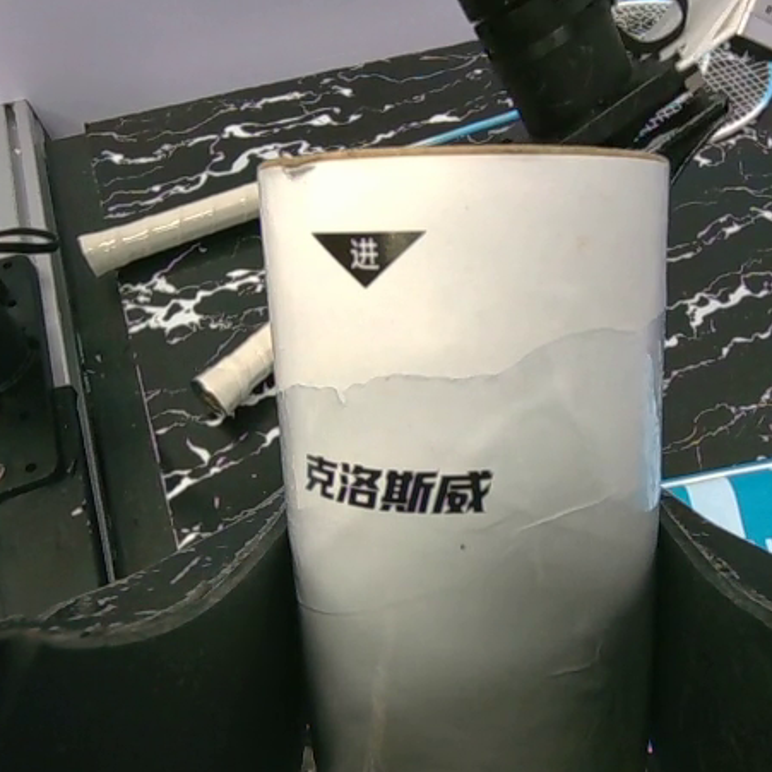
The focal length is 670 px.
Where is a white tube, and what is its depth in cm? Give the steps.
Location: (225, 386)
Opposite edges: (227, 354), (258, 384)
Span in pixels = sqrt((258 - 227)^2 + (384 - 354)^2) = 43 px
Real span: about 2.7 cm
Distance = focal length * real span / span in pixels = 670 * 2.7 / 43 = 42.1 cm
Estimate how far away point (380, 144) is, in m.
0.589
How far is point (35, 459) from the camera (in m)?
0.400
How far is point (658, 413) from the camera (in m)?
0.099
